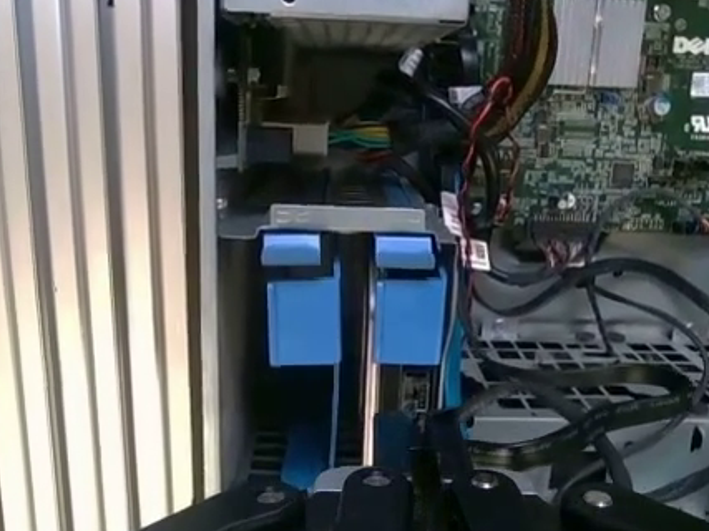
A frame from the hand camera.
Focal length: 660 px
| the spot at pixel [327, 180] camera range | 235 mm |
| distance the spot at pixel [266, 422] to the spot at pixel [445, 485] | 194 mm |
| camera-to-spot at pixel [364, 248] distance | 199 mm |
| true distance the spot at pixel [351, 47] to the spot at pixel [327, 180] | 72 mm |
